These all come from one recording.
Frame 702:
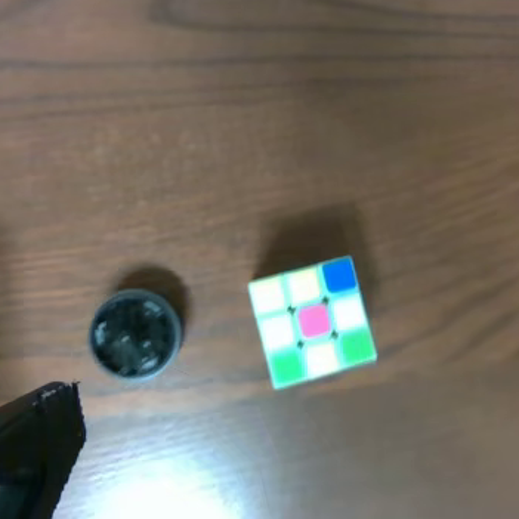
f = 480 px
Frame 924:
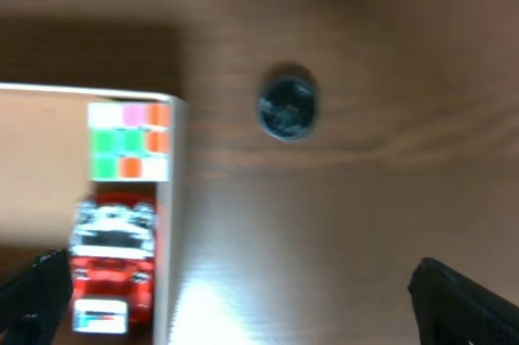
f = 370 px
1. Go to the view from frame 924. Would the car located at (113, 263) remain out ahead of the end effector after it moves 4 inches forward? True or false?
True.
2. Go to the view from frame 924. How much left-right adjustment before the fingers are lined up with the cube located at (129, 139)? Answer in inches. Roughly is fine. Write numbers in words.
Left: three inches.
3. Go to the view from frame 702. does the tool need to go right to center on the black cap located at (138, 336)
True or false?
False.
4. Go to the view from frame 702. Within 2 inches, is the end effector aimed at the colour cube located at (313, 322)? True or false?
False.
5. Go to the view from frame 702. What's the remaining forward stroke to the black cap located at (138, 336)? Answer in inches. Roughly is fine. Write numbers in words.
Six inches.
